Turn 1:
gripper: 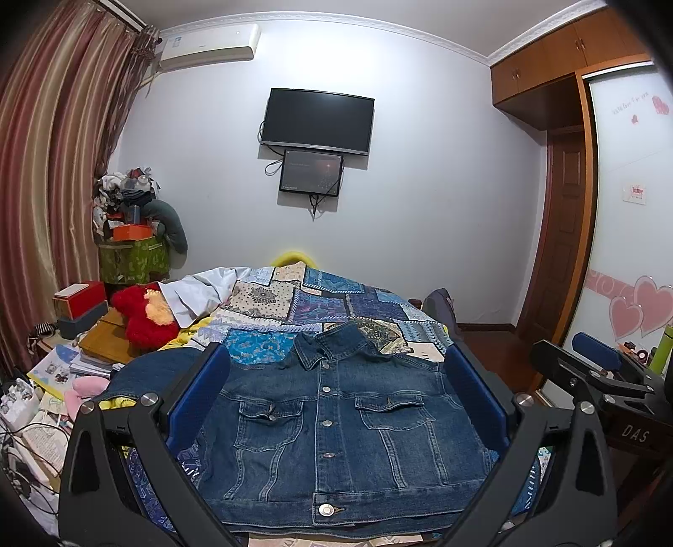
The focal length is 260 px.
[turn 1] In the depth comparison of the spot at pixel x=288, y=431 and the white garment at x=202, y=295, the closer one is the spot at pixel x=288, y=431.
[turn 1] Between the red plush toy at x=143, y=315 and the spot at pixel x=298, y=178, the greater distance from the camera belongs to the spot at pixel x=298, y=178.
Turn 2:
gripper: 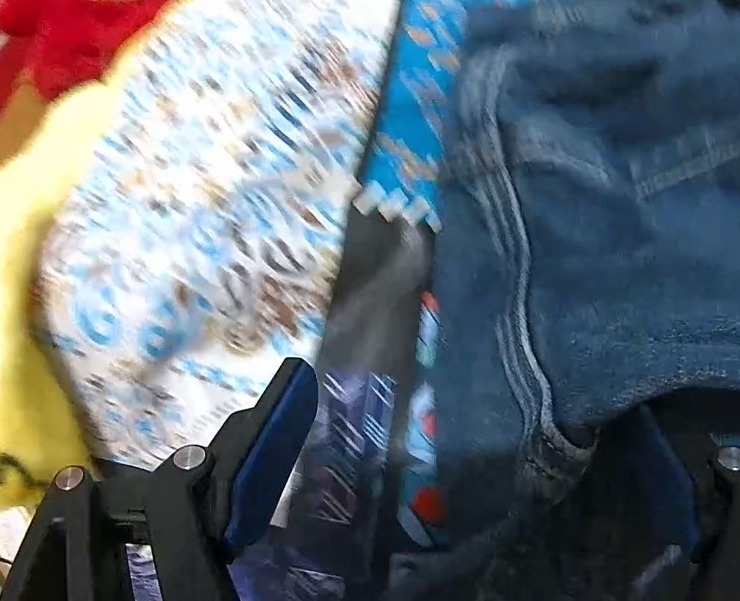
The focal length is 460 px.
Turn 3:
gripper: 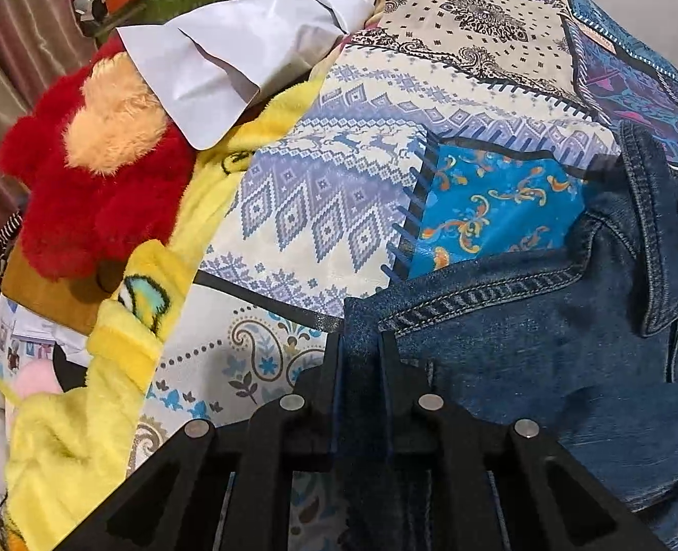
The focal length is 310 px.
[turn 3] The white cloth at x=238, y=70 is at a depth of 22.5 cm.
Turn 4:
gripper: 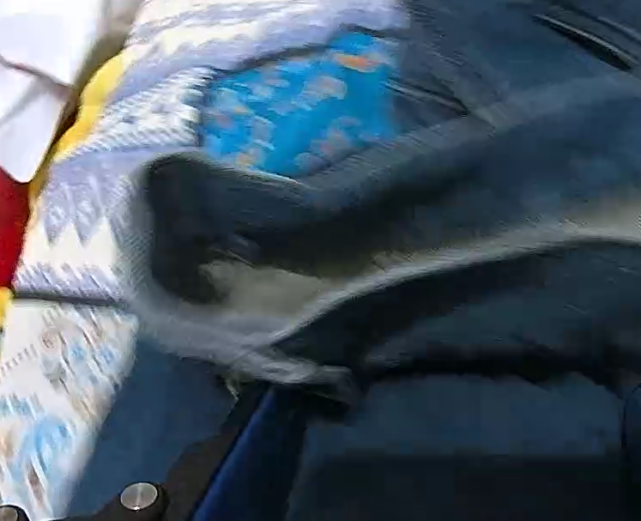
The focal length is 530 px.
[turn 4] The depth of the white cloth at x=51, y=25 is 35.3 cm.
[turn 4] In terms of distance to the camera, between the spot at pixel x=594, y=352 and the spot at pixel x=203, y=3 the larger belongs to the spot at pixel x=203, y=3.
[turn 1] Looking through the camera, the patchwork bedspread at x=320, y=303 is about 97.5 cm away.
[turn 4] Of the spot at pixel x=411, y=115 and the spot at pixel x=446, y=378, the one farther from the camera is the spot at pixel x=411, y=115.
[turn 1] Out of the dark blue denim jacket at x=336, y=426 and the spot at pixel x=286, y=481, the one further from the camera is the dark blue denim jacket at x=336, y=426.
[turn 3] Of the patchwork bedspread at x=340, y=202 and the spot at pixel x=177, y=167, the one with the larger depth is the spot at pixel x=177, y=167.
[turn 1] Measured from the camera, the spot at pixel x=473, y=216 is 188.1 cm away.
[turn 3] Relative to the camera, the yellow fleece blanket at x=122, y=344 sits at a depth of 11.1 cm.
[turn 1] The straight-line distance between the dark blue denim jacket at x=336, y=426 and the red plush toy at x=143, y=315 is 62.2 cm.
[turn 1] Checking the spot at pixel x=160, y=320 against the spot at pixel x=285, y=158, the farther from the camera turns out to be the spot at pixel x=285, y=158.
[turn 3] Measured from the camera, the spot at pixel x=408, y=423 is 7.1 cm away.
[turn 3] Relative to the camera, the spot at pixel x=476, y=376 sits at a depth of 11.2 cm.
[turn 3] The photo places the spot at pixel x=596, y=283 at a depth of 10.9 cm.
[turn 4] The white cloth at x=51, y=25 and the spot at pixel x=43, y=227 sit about 23.0 cm from each other.
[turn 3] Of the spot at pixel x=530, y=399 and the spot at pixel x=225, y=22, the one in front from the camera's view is the spot at pixel x=530, y=399.
